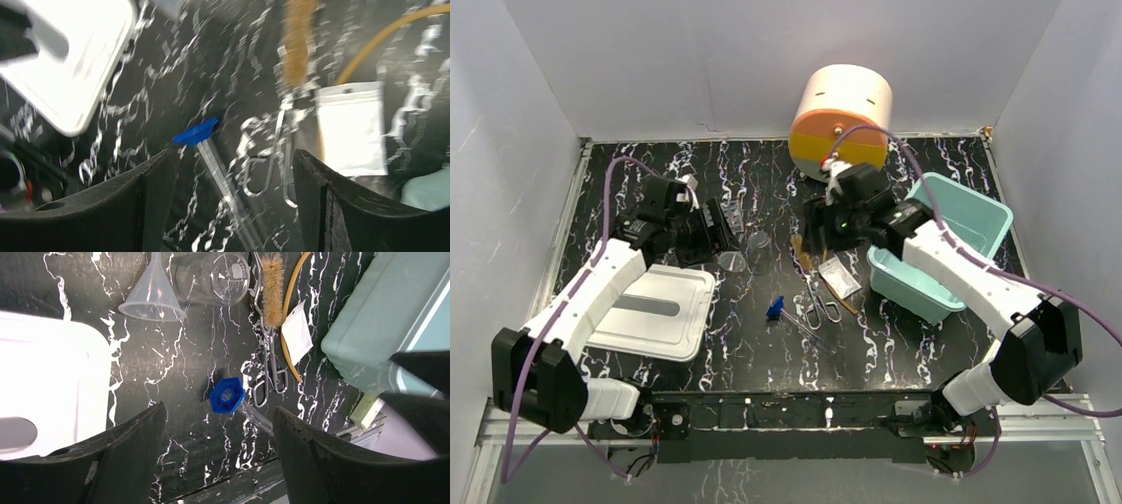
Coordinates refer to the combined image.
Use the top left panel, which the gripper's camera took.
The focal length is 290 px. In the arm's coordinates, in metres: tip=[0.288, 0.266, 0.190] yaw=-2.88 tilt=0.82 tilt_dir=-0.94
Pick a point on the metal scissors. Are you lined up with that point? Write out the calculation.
Metal scissors: at (277, 139)
Where the gripper would land if lowered straight down: (297, 119)
Error right in the picture ≈ -0.021 m
Error up in the picture ≈ -0.024 m
Picture right, in the arm's axes = (cos(yaw), sin(yaw)) = (cos(-2.88), sin(-2.88)) = (-0.966, -0.259)
Picture up, in the arm's axes = (-sin(yaw), cos(yaw)) = (0.259, -0.966)
Move = error right × picture right + error up × picture up = -0.021 × (-0.966, -0.259) + (-0.024) × (0.259, -0.966) = (0.014, 0.029) m
New position = tip + move = (0.288, 0.266) + (0.014, 0.029) = (0.302, 0.295) m
Length of the move = √(0.014² + 0.029²) = 0.032 m
Lined up (within 0.02 m)? 0.032 ≥ 0.02, so no
